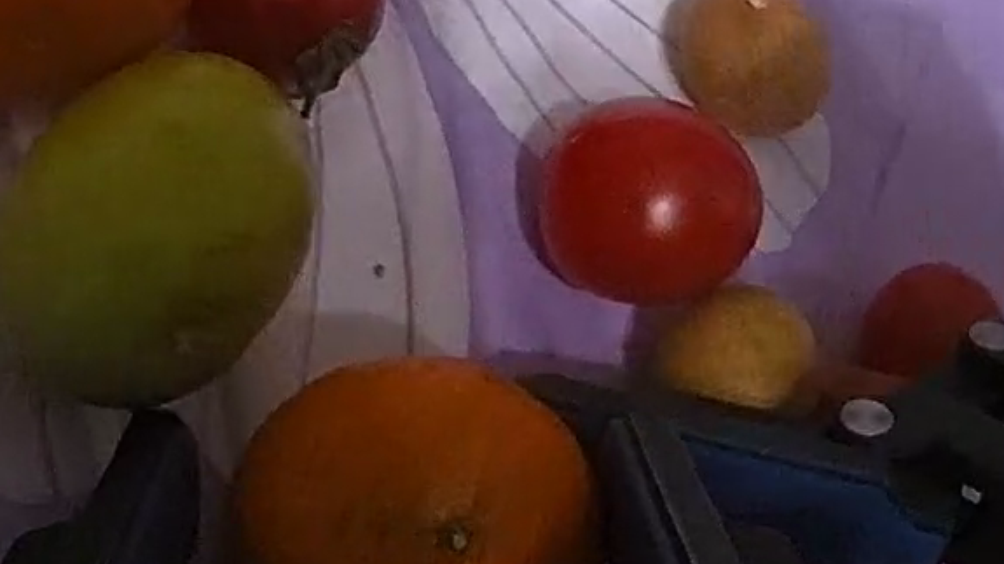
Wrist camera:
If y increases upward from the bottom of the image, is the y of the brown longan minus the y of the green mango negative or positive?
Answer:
positive
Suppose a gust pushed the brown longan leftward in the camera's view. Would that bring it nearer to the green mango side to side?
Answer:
yes
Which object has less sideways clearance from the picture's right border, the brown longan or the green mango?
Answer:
the brown longan
